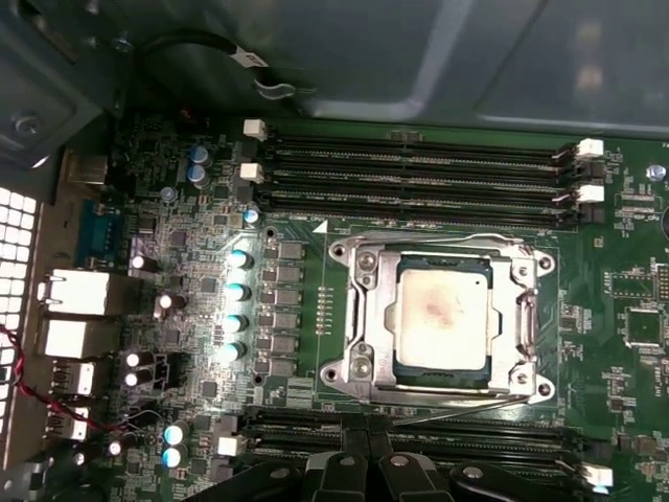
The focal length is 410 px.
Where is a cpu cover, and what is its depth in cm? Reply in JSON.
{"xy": [378, 315], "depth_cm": 18.0}
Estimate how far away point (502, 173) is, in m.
0.19
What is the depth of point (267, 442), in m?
0.18
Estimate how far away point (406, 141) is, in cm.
19.1
